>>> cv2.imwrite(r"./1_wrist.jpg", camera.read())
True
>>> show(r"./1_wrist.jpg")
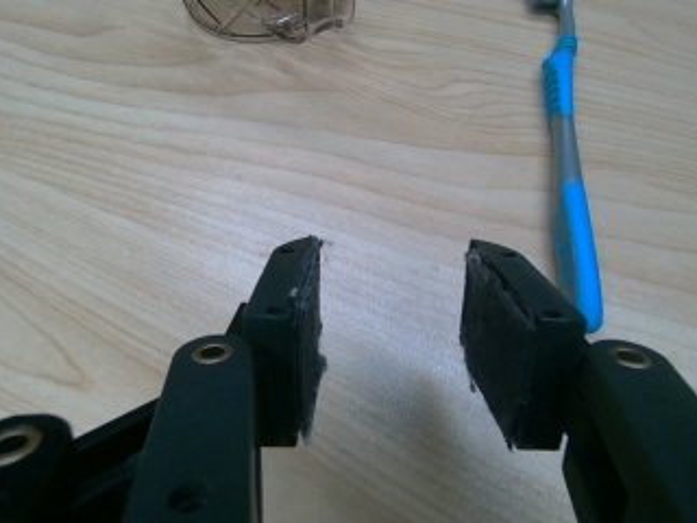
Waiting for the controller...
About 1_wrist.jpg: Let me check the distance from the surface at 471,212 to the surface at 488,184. about 1.4 cm
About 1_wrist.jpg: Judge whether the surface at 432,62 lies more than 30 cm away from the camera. no
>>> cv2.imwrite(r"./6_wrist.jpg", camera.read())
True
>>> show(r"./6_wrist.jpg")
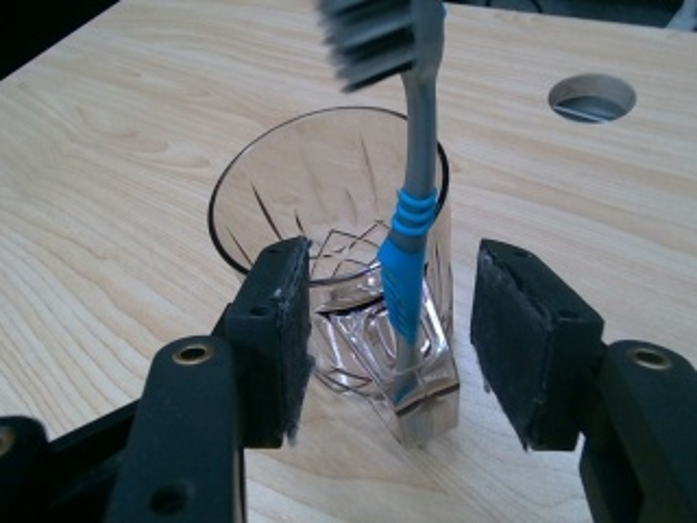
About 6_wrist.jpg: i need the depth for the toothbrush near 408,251 about 8.8 cm
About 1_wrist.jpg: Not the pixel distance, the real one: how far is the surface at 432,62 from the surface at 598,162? about 7.7 cm
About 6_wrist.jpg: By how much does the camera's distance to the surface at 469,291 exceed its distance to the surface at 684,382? about 16.5 cm
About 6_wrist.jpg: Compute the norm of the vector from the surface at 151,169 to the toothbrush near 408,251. about 31.0 cm
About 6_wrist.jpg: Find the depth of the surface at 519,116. about 29.5 cm
